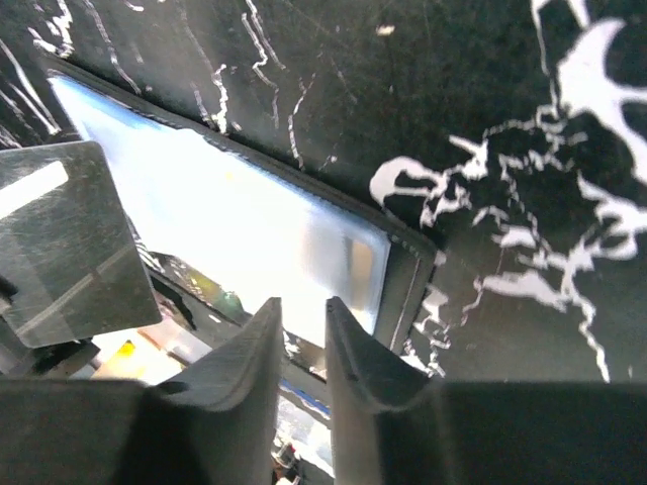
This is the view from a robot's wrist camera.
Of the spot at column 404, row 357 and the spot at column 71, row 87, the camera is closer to the spot at column 404, row 357.
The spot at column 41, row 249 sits 14.4cm from the camera.
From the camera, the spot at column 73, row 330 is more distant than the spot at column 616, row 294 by 7.7cm.
